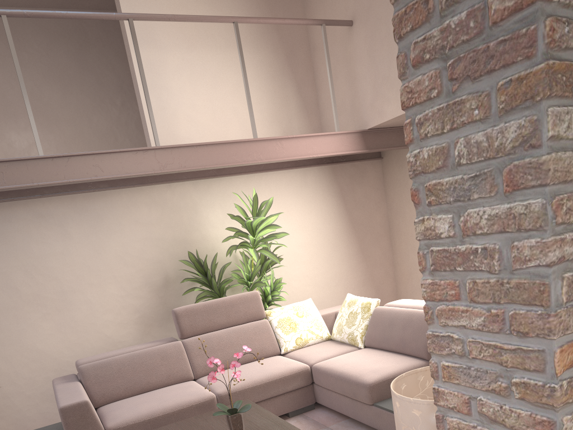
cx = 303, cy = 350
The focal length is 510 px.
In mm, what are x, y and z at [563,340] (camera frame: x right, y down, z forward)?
(545, -22, 1063)

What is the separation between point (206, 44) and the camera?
16.2 feet

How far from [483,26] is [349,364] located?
9.29 feet

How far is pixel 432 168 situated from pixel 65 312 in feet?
13.7

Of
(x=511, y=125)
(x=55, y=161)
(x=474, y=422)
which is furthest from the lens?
(x=55, y=161)

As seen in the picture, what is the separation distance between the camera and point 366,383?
11.0ft

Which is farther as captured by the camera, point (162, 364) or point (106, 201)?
point (106, 201)

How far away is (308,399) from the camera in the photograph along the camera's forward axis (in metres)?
4.02

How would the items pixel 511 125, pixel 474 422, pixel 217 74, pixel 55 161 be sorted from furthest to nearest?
pixel 217 74
pixel 55 161
pixel 474 422
pixel 511 125

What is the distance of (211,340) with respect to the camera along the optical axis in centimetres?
421

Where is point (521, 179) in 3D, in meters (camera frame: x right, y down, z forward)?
(0.44, -0.34, 1.01)

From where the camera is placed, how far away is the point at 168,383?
3985 millimetres

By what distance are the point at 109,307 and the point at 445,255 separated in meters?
4.14

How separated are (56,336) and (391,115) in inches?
144

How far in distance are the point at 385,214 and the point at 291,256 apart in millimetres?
1374

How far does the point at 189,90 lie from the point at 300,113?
122cm

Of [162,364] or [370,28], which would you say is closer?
[162,364]

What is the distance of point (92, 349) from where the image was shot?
4745 mm

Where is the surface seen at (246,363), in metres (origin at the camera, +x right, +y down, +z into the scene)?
(-0.48, 0.11, 4.30)

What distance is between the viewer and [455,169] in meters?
1.16

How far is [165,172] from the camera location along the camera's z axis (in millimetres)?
4136

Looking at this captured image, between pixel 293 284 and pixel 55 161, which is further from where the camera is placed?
pixel 293 284

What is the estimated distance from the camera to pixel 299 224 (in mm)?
5573
